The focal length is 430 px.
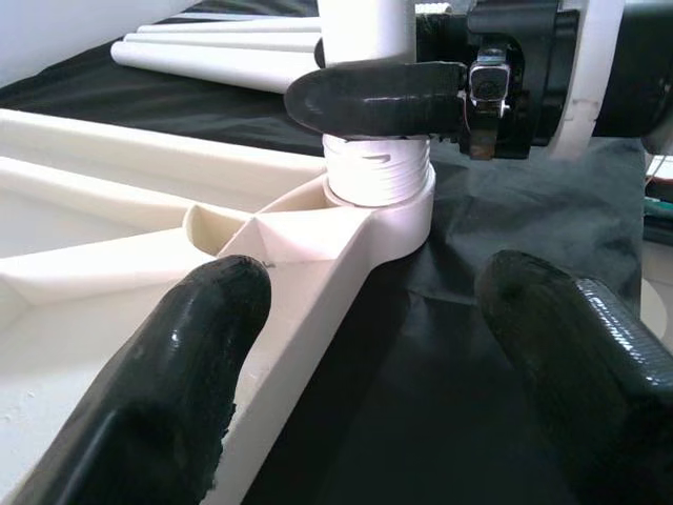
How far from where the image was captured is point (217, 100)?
39.5cm

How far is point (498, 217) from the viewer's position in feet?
0.77

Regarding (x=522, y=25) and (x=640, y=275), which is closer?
(x=522, y=25)

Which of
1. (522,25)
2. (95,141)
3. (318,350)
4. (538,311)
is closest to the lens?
(538,311)

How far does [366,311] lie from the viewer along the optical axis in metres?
0.20

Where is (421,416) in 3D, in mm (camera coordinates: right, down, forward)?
(31, 63, 158)

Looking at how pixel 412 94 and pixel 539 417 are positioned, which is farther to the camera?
pixel 412 94

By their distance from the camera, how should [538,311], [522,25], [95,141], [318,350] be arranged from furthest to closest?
1. [95,141]
2. [318,350]
3. [522,25]
4. [538,311]

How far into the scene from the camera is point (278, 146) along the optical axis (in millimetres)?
306

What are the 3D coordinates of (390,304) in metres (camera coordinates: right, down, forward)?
(0.024, 0.026, 0.198)

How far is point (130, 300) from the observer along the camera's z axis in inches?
8.05

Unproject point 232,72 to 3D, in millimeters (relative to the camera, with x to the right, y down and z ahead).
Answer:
(-99, -165, 393)

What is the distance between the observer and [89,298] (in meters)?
0.21

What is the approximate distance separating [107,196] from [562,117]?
238mm

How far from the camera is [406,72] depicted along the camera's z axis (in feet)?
0.48

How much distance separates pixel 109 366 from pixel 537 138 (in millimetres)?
150

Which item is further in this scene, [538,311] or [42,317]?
[42,317]

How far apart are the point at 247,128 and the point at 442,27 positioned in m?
0.20

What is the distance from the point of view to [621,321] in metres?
0.07

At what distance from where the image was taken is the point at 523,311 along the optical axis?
3.25 inches

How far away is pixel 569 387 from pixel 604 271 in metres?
0.16

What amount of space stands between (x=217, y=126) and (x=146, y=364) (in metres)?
0.32

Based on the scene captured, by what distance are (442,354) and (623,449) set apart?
0.12 metres
